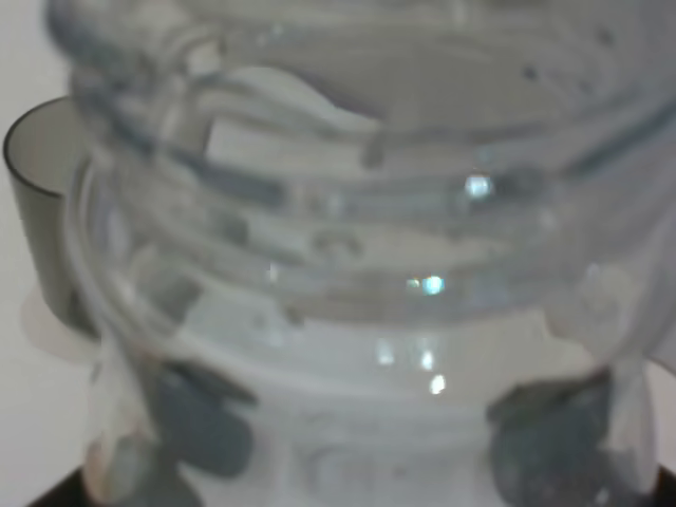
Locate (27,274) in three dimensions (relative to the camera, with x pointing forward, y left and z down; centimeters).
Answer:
(31.9, 15.3, 0.8)

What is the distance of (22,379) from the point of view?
11.02 inches

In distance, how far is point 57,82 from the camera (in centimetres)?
42.2

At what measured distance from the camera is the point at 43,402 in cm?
27.5

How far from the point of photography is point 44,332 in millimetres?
299

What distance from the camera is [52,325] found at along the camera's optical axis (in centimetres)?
30.2

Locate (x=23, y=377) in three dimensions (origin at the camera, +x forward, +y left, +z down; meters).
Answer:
(0.281, 0.136, 0.052)

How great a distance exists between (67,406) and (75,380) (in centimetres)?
1.3

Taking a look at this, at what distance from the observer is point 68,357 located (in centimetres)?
29.2

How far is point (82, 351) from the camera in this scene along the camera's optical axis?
296 millimetres

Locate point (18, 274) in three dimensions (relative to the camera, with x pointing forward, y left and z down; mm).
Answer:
(318, 157, 8)

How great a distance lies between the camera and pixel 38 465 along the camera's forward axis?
0.26 metres

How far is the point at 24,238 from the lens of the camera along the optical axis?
332 millimetres
